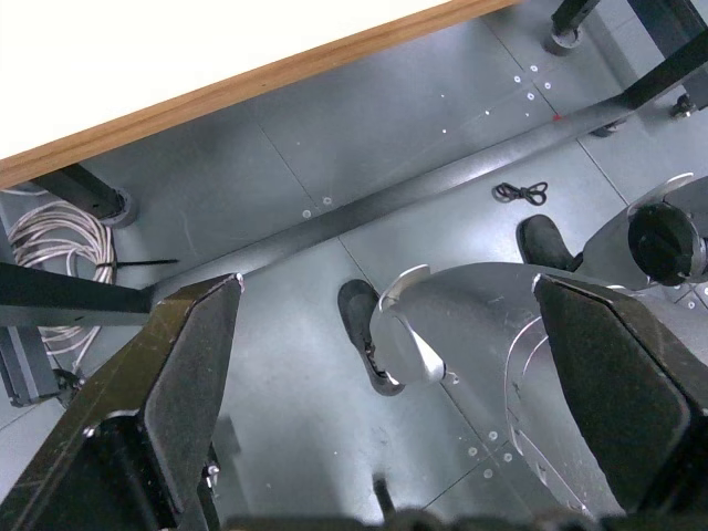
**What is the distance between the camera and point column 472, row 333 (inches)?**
10 in

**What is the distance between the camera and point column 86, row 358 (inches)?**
26 in

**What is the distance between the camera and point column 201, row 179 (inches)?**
29 in

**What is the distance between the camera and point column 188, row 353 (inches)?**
3 in

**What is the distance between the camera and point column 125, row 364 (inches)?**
3 in

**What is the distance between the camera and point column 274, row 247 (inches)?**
28 in

